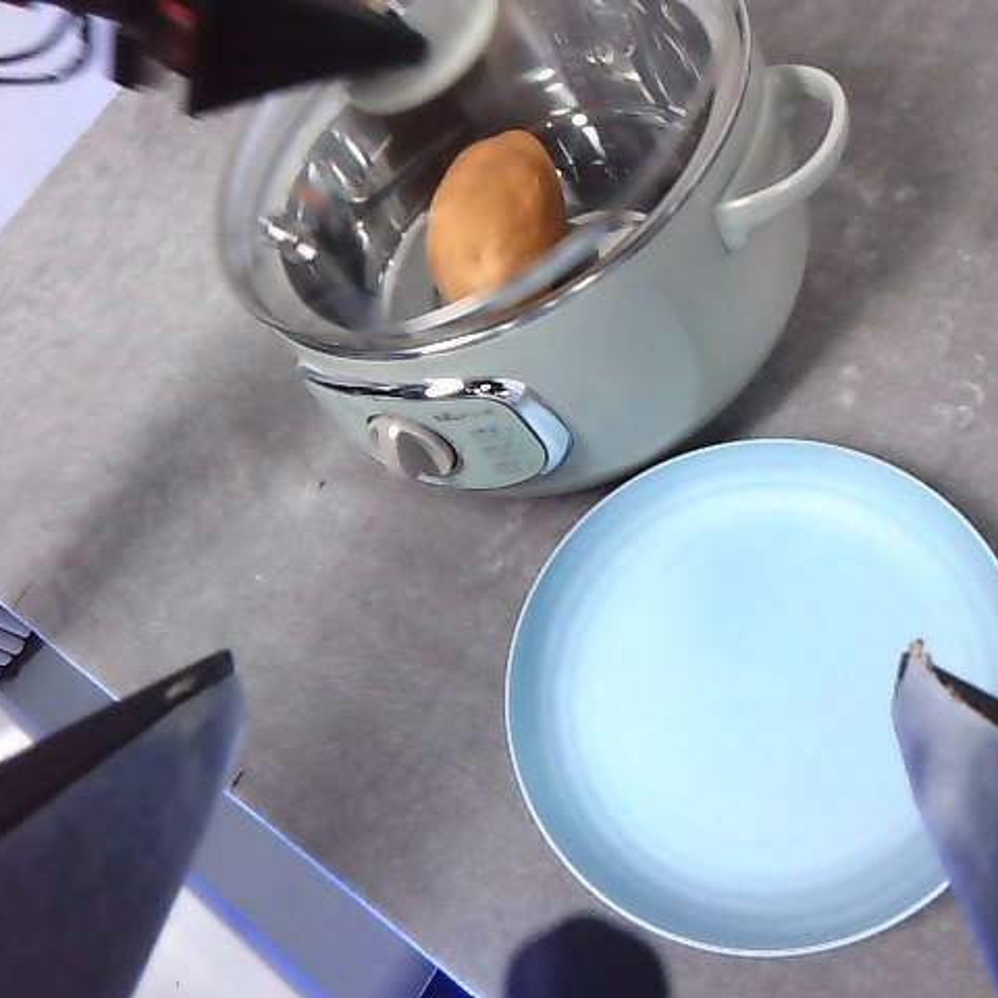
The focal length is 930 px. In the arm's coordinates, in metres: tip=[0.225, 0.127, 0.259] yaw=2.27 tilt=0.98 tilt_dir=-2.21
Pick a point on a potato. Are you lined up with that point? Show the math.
Potato: pixel (493, 211)
Where the gripper would land if lowered straight down: (790, 928)
Gap right in the picture ≈ -0.082 m
Gap up in the picture ≈ 0.275 m
Picture right, in the arm's axes = (cos(yaw), sin(yaw)) = (cos(2.27), sin(2.27)) = (-0.644, 0.765)
Picture up, in the arm's axes = (-sin(yaw), cos(yaw)) = (-0.765, -0.644)
Move = gap right × picture right + gap up × picture up = -0.082 × (-0.644, 0.765) + 0.275 × (-0.765, -0.644) = (-0.158, -0.240) m
Target = tip + move = (0.225, 0.127) + (-0.158, -0.240) = (0.067, -0.113) m
Distance to move = √((-0.158)² + (-0.240)²) = 0.287 m
Lined up (within 0.02 m)? 0.287 ≥ 0.02, so no
